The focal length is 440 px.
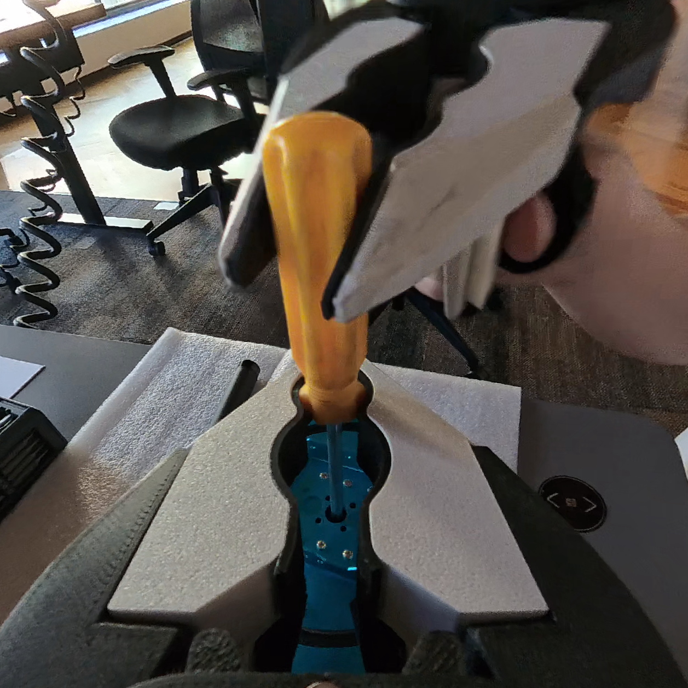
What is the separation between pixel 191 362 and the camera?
34.1 cm

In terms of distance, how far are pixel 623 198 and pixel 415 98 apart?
126 millimetres

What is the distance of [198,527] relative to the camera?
2.87 inches

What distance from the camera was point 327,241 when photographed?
0.262 feet

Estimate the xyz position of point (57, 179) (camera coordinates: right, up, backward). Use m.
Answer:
(-1.492, 0.822, -2.403)

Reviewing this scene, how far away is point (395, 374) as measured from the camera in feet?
1.08

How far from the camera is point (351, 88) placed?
114 mm

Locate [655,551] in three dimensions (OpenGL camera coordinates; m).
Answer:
(0.161, -0.109, -0.218)

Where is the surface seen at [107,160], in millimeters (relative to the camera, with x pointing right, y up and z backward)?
(-1423, 1061, -2794)

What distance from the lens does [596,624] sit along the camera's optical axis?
2.27 inches

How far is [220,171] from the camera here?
71.71 inches

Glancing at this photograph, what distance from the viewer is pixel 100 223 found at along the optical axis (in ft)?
6.89

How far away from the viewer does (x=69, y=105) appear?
3629mm

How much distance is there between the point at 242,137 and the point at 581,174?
67.90 inches
